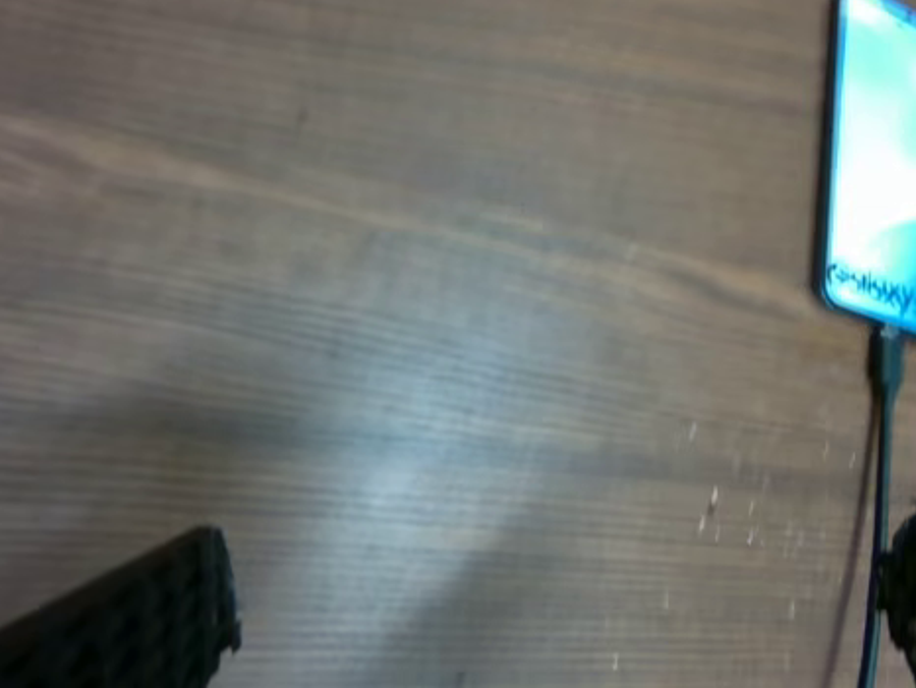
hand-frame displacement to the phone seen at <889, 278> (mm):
right by 141 / down by 20 / forward by 172
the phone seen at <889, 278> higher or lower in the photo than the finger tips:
higher
